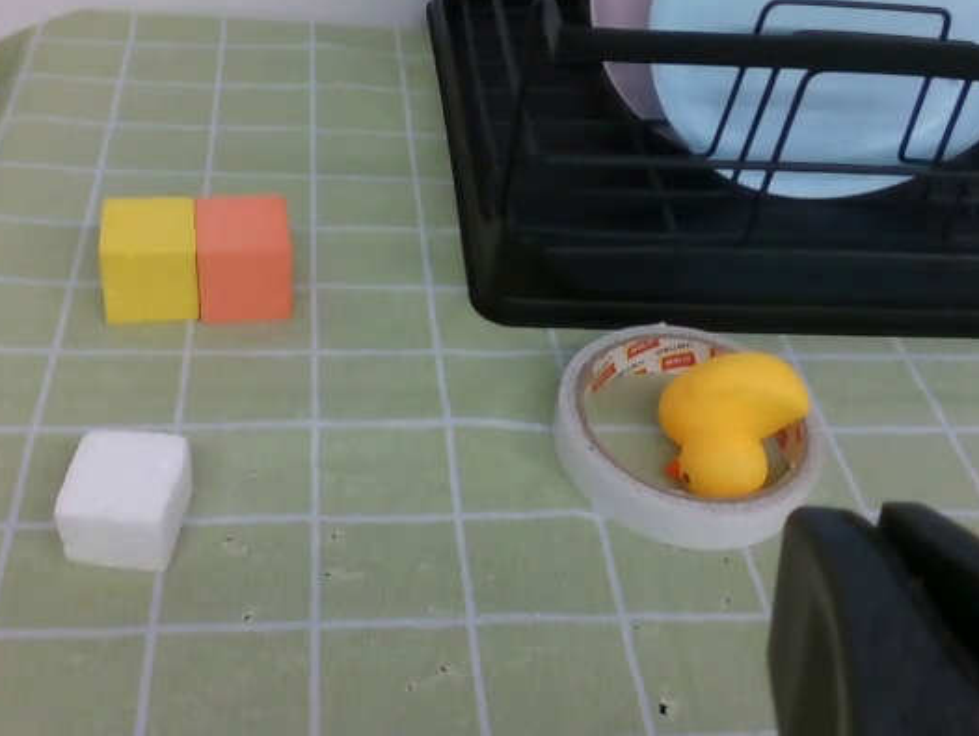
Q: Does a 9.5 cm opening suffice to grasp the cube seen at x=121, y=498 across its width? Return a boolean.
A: True
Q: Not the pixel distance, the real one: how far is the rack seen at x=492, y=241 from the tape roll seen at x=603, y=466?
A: It comes to 11.6 cm.
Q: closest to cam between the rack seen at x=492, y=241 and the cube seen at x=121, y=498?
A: It's the cube.
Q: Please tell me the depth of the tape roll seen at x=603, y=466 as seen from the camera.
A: It's 38.8 cm away.
